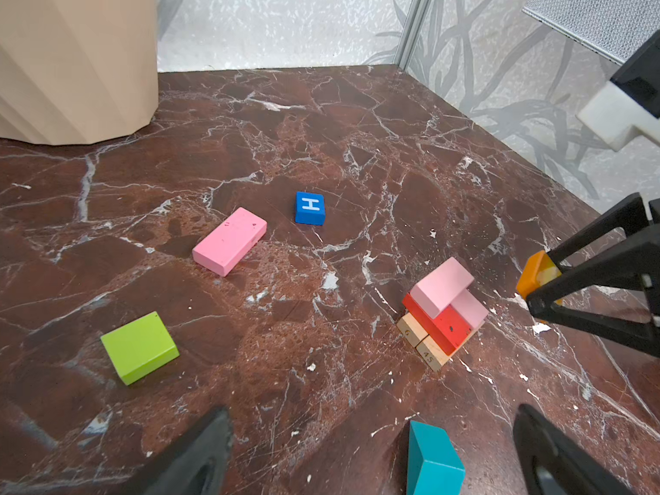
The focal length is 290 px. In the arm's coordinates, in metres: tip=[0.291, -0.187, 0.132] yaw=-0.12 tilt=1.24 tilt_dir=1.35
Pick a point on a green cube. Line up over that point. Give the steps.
Green cube: pixel (140, 347)
Spot straight below the gripper: (313, 481)
Error right in the image ≈ -0.119 m
Error up in the image ≈ 0.058 m
Image right, in the arm's axes = (cos(yaw), sin(yaw)) = (cos(-0.12), sin(-0.12)) = (0.993, -0.120)
Image up, in the arm's axes = (-sin(yaw), cos(yaw)) = (0.120, 0.993)
Move = error right × image right + error up × image up = -0.119 × (0.993, -0.120) + 0.058 × (0.120, 0.993) = (-0.111, 0.072) m
New position = tip + move = (0.291, -0.187) + (-0.111, 0.072) = (0.180, -0.115) m
Length of the move = √((-0.111)² + 0.072²) = 0.132 m
Lined up already (within 0.02 m)? 0.132 ≥ 0.02, so no
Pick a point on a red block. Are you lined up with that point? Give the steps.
Red block: pixel (448, 327)
Spot straight below the gripper: (313, 481)
Error right in the image ≈ 0.099 m
Error up in the image ≈ 0.101 m
Image right, in the arm's axes = (cos(yaw), sin(yaw)) = (cos(-0.12), sin(-0.12)) = (0.993, -0.120)
Image up, in the arm's axes = (-sin(yaw), cos(yaw)) = (0.120, 0.993)
Move = error right × image right + error up × image up = 0.099 × (0.993, -0.120) + 0.101 × (0.120, 0.993) = (0.110, 0.088) m
New position = tip + move = (0.291, -0.187) + (0.110, 0.088) = (0.401, -0.099) m
Length of the move = √(0.110² + 0.088²) = 0.141 m
Lined up (within 0.02 m)? 0.141 ≥ 0.02, so no
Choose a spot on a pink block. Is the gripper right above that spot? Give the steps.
Pink block: pixel (226, 245)
Spot straight below the gripper: (313, 481)
Error right in the image ≈ -0.095 m
Error up in the image ≈ 0.147 m
Image right, in the arm's axes = (cos(yaw), sin(yaw)) = (cos(-0.12), sin(-0.12)) = (0.993, -0.120)
Image up, in the arm's axes = (-sin(yaw), cos(yaw)) = (0.120, 0.993)
Move = error right × image right + error up × image up = -0.095 × (0.993, -0.120) + 0.147 × (0.120, 0.993) = (-0.077, 0.157) m
New position = tip + move = (0.291, -0.187) + (-0.077, 0.157) = (0.214, -0.030) m
Length of the move = √((-0.077)² + 0.157²) = 0.175 m
Lined up (within 0.02 m)? 0.175 ≥ 0.02, so no
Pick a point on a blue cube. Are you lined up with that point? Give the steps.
Blue cube: pixel (436, 473)
Spot straight below the gripper: (313, 481)
Error right in the image ≈ 0.074 m
Error up in the image ≈ 0.004 m
Image right, in the arm's axes = (cos(yaw), sin(yaw)) = (cos(-0.12), sin(-0.12)) = (0.993, -0.120)
Image up, in the arm's axes = (-sin(yaw), cos(yaw)) = (0.120, 0.993)
Move = error right × image right + error up × image up = 0.074 × (0.993, -0.120) + 0.004 × (0.120, 0.993) = (0.074, -0.005) m
New position = tip + move = (0.291, -0.187) + (0.074, -0.005) = (0.365, -0.192) m
Length of the move = √(0.074² + (-0.005)²) = 0.074 m
Lined up (within 0.02 m)? 0.074 ≥ 0.02, so no
